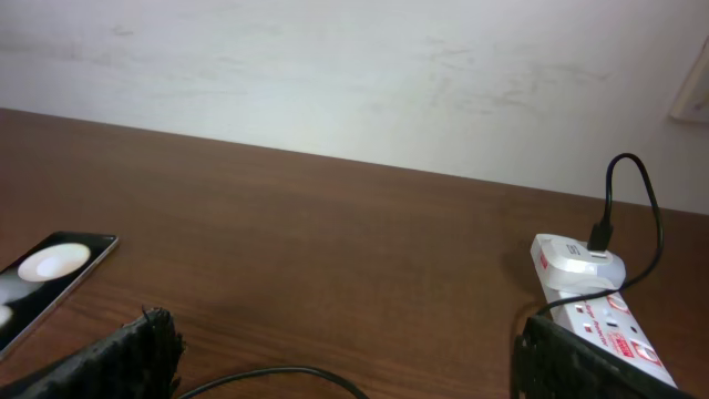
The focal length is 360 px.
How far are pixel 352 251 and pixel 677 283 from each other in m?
0.366

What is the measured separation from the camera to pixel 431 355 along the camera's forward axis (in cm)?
29.3

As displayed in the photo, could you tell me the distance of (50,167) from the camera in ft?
1.738

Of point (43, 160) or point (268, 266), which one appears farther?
point (43, 160)

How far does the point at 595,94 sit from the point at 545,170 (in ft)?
0.420

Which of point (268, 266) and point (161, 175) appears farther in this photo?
point (161, 175)

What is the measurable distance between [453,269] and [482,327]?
0.259ft

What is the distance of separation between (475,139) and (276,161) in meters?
0.330

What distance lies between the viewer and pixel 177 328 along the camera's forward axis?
29.7cm

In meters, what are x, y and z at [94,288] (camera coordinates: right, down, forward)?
(-0.237, 0.083, 0.328)

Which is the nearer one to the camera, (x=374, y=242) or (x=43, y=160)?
(x=374, y=242)

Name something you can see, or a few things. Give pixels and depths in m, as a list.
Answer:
- socket (604, 321): 0.304 m

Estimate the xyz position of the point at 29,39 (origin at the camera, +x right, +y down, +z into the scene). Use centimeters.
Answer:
(-59.0, -29.2, 65.5)

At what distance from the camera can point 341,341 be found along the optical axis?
11.74 inches

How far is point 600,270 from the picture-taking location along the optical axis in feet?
1.048

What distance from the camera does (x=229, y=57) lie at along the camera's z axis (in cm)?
59.6

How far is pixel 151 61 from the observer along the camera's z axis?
627 millimetres

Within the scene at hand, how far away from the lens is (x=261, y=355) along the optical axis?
0.922 ft
